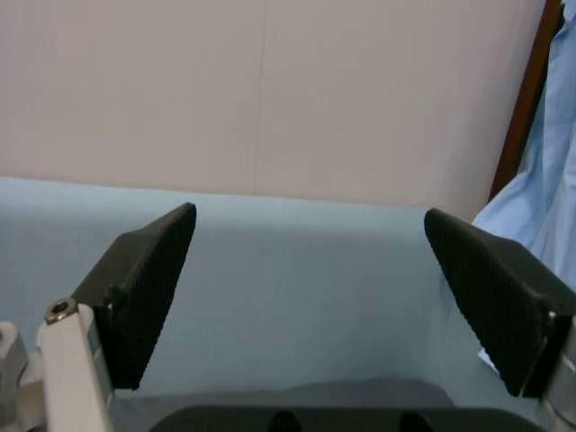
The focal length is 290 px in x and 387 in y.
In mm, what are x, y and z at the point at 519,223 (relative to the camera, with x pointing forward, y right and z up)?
(800, 650, -11)

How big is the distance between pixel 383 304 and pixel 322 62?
513mm

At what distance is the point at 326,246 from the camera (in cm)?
76.6

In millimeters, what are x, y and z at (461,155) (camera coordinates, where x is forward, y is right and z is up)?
(832, 506, 136)

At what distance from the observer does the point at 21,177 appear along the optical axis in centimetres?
61.9

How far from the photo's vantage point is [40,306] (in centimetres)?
65.5

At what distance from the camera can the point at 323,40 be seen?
2.273 ft

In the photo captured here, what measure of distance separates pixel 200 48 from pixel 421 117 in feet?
1.90

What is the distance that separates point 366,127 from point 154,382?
0.74 meters

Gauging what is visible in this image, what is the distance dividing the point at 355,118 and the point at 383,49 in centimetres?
14.3

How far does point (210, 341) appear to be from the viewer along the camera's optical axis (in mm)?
748

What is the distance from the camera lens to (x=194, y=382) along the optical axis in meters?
0.76

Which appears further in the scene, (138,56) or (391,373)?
(391,373)

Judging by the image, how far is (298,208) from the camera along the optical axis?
2.460ft

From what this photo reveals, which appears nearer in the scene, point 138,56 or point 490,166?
point 138,56

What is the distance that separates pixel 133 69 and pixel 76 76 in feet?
0.37

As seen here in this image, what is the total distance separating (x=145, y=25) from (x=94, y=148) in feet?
0.74

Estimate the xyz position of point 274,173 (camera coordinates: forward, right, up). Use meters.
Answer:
(0.727, -0.026, 0.084)

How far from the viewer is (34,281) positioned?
65.0 centimetres

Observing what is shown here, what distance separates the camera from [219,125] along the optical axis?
2.225 ft
